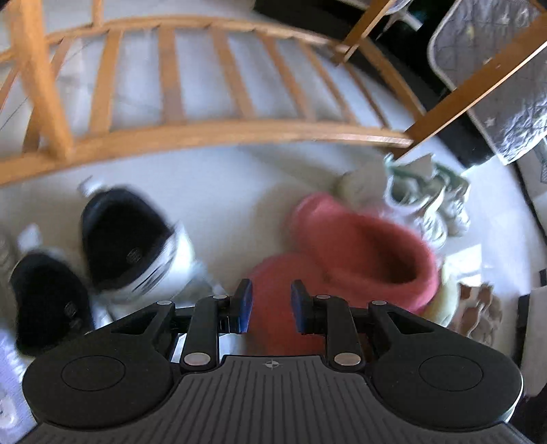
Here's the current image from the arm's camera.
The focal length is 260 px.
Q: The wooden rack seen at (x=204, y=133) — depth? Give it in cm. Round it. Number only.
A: 19
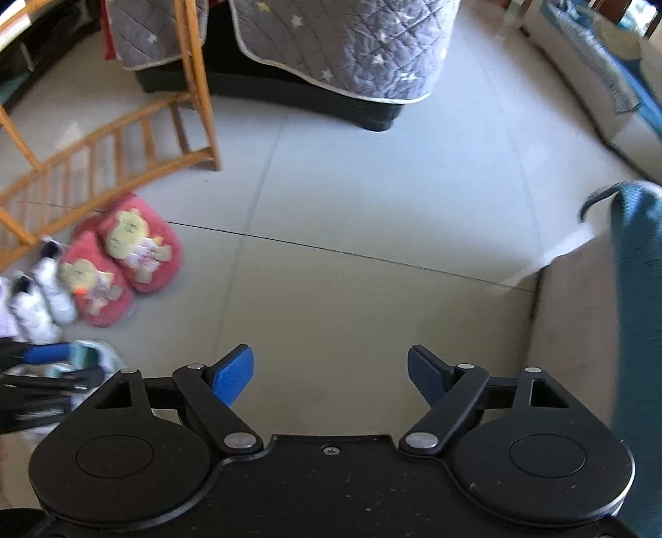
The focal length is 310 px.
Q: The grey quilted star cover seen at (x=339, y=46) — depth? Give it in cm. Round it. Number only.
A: 38
